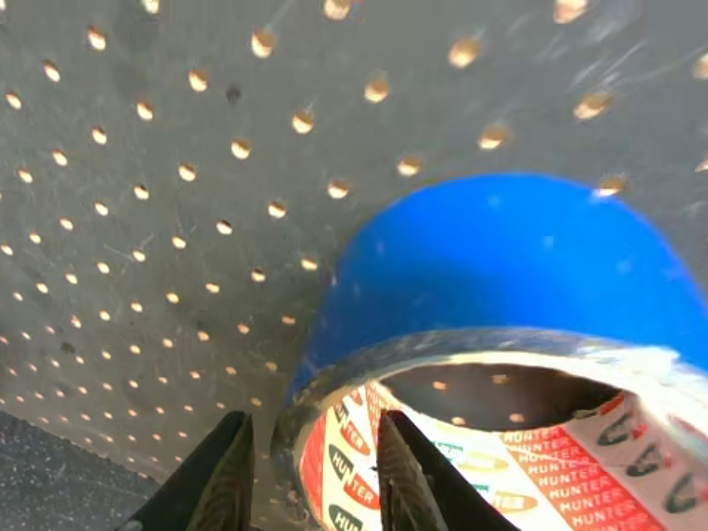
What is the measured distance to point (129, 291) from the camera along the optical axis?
0.163 meters

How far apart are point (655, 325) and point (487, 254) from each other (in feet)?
0.085

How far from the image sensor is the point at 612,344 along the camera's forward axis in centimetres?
6.7

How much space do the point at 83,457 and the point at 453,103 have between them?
0.318ft

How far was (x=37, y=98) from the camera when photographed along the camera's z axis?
12.3cm

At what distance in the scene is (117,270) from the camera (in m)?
0.158

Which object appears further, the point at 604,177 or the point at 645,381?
the point at 604,177

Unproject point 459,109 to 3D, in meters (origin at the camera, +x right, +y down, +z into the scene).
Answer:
(0.022, -0.032, 0.103)

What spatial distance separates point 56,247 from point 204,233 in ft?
0.200

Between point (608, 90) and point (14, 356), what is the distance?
249 mm

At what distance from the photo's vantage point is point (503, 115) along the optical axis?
102 millimetres

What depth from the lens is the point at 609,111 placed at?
0.097 metres

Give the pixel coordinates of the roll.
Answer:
[511, 280]

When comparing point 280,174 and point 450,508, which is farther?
point 280,174

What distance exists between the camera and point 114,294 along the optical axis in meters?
0.166

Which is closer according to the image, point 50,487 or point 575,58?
point 50,487

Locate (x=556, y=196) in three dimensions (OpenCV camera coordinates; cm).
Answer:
(4.1, -1.4, 10.1)

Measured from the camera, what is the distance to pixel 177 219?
13.7 cm
